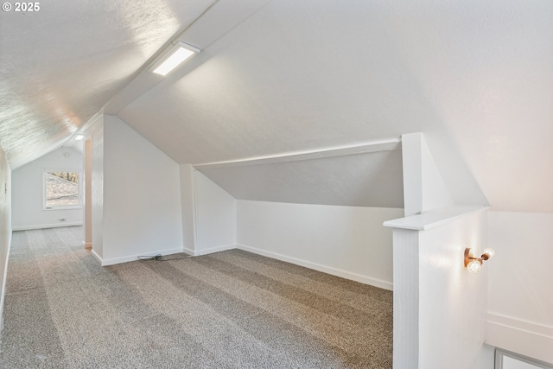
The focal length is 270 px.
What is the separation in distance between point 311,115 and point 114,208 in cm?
337

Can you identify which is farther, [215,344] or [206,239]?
[206,239]

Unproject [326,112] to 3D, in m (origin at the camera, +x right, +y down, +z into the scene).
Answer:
(0.38, -0.55, 2.12)

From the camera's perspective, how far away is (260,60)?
6.32ft

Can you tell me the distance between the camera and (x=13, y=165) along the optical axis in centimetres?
542

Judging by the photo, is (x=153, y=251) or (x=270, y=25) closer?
(x=270, y=25)

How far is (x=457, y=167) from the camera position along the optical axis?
6.77 ft

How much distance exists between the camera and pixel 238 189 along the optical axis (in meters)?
4.44

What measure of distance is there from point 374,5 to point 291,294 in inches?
101

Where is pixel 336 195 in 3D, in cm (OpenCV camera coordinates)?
(69, 13, 314)

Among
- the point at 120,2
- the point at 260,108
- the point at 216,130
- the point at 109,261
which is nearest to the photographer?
the point at 120,2

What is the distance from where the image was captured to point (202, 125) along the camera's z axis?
3113 millimetres

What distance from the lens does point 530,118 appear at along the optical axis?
5.12 ft

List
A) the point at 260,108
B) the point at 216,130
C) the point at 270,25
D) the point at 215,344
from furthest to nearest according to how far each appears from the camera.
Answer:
the point at 216,130, the point at 260,108, the point at 215,344, the point at 270,25

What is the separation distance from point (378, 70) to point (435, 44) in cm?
32

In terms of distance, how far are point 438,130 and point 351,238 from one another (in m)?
1.76

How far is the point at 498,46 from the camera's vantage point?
131 cm

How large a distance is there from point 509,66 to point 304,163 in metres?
1.76

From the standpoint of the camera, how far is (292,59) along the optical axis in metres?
1.81

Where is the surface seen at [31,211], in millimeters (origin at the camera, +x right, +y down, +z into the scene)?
(-6558, 717, 7352)

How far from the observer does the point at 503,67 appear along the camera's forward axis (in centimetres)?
138

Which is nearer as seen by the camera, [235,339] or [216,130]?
[235,339]

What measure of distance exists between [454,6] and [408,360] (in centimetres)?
168
